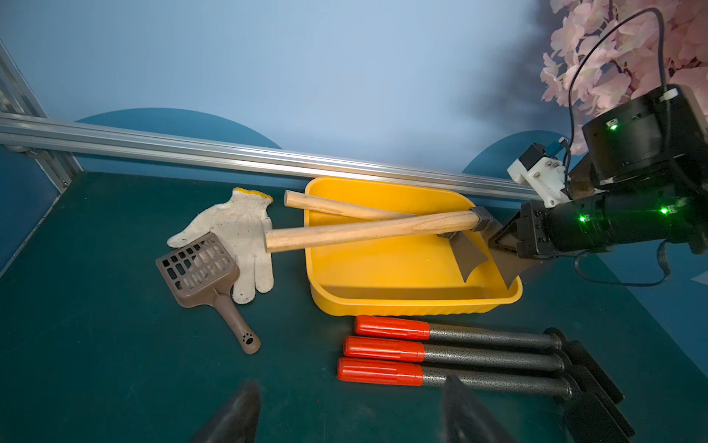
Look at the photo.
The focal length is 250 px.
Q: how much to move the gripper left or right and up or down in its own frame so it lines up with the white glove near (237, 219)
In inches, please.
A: 7.5 in to the left / 2.8 in down
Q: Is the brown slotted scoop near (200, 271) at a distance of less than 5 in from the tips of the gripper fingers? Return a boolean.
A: false
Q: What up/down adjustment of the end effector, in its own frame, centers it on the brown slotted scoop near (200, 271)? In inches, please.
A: 3.8 in down
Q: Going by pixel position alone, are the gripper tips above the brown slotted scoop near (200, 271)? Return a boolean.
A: false
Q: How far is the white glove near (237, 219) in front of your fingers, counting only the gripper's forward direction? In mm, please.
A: 328 mm
